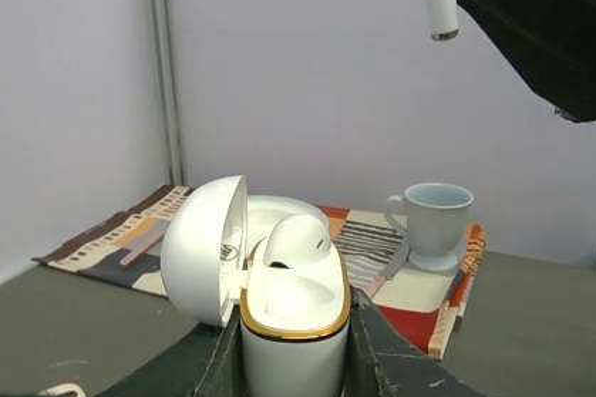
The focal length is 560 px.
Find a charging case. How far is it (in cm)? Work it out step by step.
Position in the image: (295, 309)
Edge pixels: (192, 192), (340, 390)
Span in pixels = √((340 − 192)² + (390 − 192)²) = 247 px
Physical span ≈ 5.2 cm
Depth = focal length × physical span / span in pixels = 560 × 5.2 / 247 = 11.8 cm
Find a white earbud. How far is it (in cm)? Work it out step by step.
Position in the image: (299, 244)
Edge pixels: (268, 241), (330, 241)
Span in pixels = 330 − 268 = 62 px
Physical span ≈ 1.5 cm
Depth = focal length × physical span / span in pixels = 560 × 1.5 / 62 = 13.5 cm
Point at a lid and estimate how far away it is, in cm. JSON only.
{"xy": [204, 245], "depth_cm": 10.8}
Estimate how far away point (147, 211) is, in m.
0.924
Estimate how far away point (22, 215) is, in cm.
76.6
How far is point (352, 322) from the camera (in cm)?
11.8
